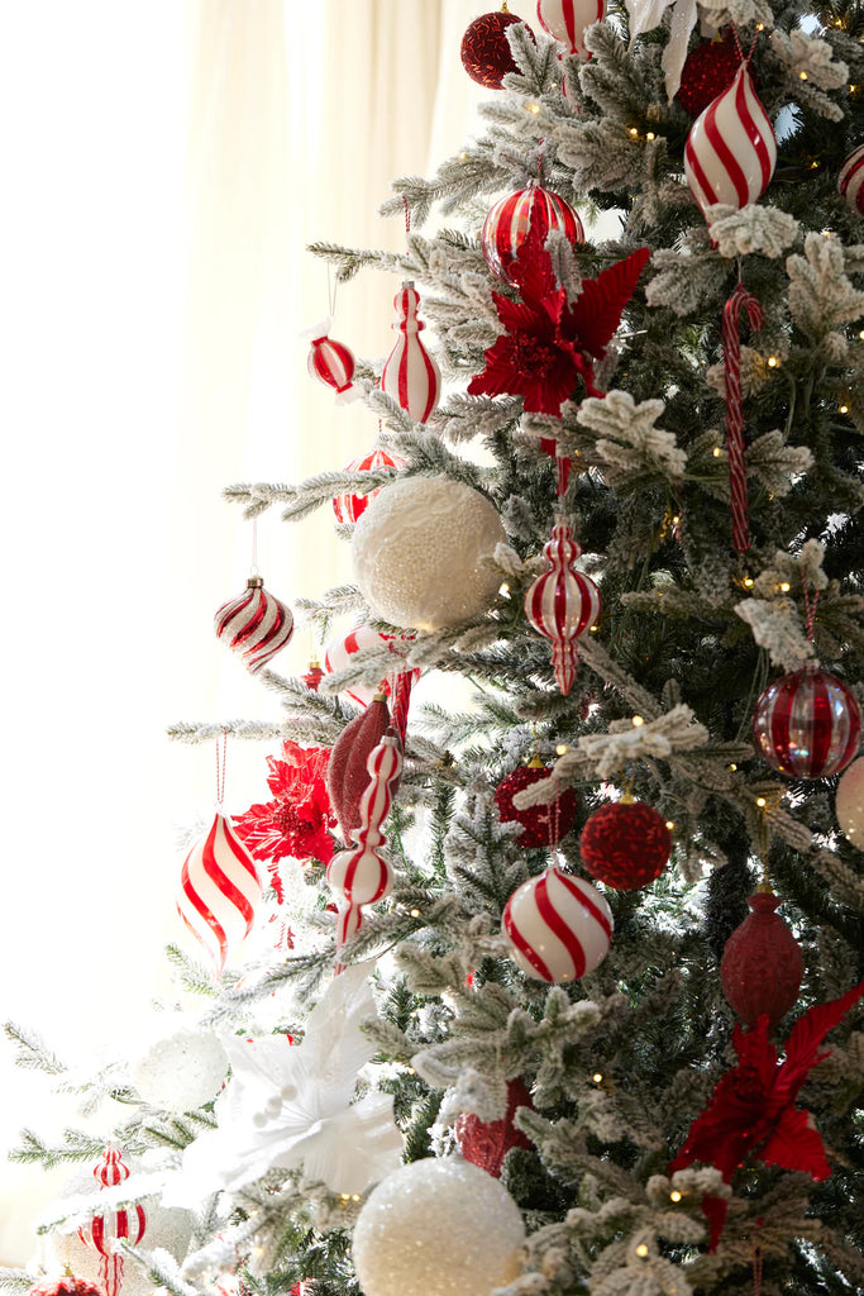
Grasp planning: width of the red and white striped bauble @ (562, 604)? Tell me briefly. Just about 0.05m.
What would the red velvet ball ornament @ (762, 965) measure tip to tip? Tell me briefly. 0.10m.
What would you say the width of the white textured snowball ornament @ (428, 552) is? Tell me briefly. About 0.12m across.
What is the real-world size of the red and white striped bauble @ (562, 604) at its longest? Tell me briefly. About 0.13m, I think.
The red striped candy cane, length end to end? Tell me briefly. close to 0.19m
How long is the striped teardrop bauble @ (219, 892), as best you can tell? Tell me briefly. My estimate is 0.14m.
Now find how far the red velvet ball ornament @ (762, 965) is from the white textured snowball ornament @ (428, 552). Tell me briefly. approx 0.39m
